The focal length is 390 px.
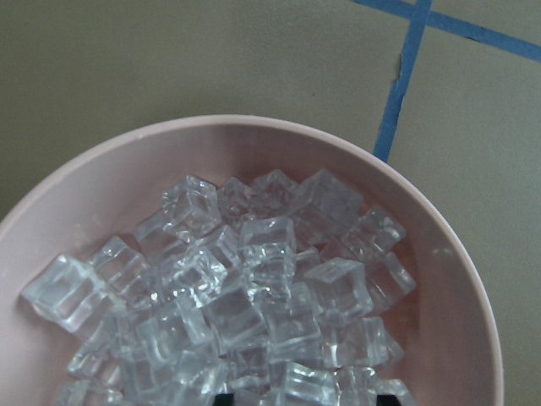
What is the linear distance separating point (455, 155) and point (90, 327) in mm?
226

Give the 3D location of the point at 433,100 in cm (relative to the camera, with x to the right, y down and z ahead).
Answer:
(10.1, -6.4, 24.5)

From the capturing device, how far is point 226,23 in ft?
0.786

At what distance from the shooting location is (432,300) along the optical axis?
0.565ft

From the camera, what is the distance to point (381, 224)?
0.171 metres

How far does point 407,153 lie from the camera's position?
0.243m

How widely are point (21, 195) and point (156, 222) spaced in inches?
3.80

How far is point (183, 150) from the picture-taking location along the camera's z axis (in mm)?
159

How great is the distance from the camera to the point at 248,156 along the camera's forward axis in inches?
6.69

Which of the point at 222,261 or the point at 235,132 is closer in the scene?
the point at 235,132

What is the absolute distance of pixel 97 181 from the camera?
0.496 ft

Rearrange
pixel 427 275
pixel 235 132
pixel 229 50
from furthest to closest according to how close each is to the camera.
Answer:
pixel 229 50, pixel 427 275, pixel 235 132

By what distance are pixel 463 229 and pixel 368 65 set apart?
11.8 centimetres

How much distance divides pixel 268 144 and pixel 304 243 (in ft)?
0.173

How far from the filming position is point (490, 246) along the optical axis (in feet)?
0.800

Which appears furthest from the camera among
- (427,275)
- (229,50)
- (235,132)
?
(229,50)

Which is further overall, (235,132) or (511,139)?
(511,139)

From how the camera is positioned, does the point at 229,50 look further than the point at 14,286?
Yes

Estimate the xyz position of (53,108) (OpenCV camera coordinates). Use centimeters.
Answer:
(-13.0, -5.5, 23.2)

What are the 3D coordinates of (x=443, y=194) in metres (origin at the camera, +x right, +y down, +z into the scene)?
(0.107, -0.005, 0.244)

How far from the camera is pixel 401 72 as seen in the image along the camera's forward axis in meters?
0.245

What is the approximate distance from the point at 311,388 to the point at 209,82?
17.7 centimetres

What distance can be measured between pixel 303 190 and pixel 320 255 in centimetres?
3.2
